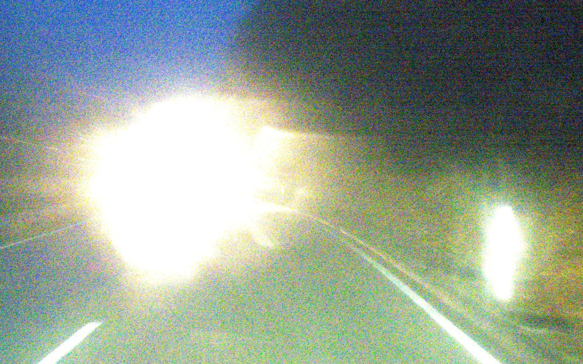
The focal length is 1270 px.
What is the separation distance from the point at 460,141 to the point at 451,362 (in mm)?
26426

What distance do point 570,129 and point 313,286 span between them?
411 inches

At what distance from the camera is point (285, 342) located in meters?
11.2

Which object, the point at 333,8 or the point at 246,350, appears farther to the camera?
the point at 333,8

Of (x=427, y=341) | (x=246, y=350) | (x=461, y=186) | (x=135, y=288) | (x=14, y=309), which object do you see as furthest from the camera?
(x=461, y=186)

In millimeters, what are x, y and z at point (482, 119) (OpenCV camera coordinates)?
(4942, -1619, 32774)

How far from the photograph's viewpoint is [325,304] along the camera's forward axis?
14.2 meters

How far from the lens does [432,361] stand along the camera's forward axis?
10.1 meters

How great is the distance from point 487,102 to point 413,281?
15807 mm

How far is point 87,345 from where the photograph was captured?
11.1m

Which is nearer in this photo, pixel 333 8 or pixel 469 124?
pixel 469 124

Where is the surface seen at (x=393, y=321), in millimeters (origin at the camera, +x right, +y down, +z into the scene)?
(1038, 1410, 12850)

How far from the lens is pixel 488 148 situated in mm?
32540

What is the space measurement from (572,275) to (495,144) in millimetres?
15990

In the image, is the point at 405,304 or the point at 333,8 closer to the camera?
the point at 405,304

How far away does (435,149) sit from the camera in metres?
41.4

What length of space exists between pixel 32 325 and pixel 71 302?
1968mm

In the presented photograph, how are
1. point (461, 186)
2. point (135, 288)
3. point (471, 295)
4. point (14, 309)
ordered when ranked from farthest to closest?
point (461, 186) > point (135, 288) > point (471, 295) > point (14, 309)

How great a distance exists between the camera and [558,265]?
17.5 meters

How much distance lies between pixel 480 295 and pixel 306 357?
4613mm

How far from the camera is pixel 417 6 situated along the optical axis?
4137 centimetres

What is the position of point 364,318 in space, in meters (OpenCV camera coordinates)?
(0.74, 1.37, 12.81)

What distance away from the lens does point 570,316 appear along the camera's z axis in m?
12.9
